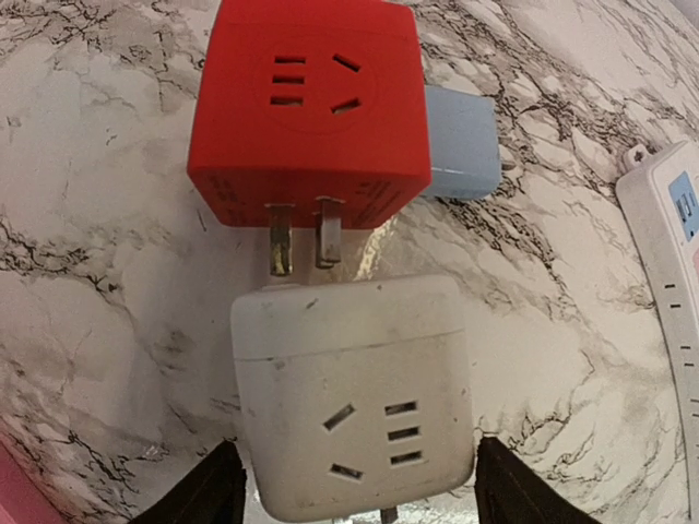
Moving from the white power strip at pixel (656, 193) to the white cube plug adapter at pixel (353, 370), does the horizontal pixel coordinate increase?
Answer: No
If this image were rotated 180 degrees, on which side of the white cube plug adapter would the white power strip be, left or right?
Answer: Left
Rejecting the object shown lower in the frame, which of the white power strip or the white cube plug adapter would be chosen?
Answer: The white power strip
